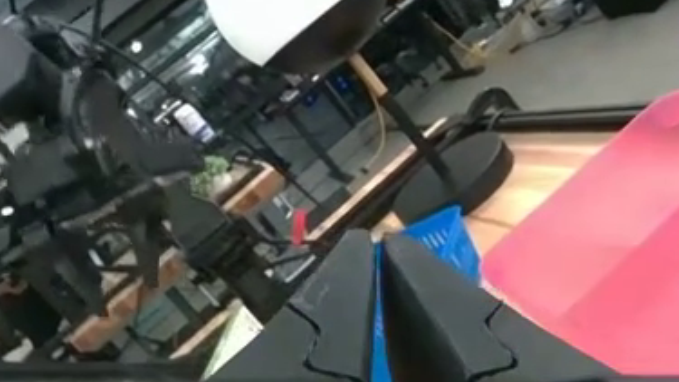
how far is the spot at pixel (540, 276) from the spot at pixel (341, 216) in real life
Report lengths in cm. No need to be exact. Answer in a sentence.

A straight line from the spot at pixel (341, 216) to the spot at pixel (540, 276) would be 49 centimetres long.

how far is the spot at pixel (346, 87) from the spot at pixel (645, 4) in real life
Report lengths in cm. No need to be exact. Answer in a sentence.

A straight line from the spot at pixel (645, 4) to the spot at pixel (346, 87) would be 239 centimetres long.

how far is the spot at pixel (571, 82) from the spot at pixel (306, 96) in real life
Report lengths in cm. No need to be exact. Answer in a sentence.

A straight line from the spot at pixel (306, 96) to the spot at pixel (571, 82) would be 220 centimetres long.

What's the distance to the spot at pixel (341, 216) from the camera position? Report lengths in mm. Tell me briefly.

The spot at pixel (341, 216) sits 865 millimetres from the camera.

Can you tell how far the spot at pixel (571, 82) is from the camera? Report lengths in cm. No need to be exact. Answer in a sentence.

The camera sees the spot at pixel (571, 82) at a depth of 328 centimetres.

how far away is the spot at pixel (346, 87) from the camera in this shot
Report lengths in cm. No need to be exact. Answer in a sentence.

Looking through the camera, the spot at pixel (346, 87) is about 502 centimetres away.

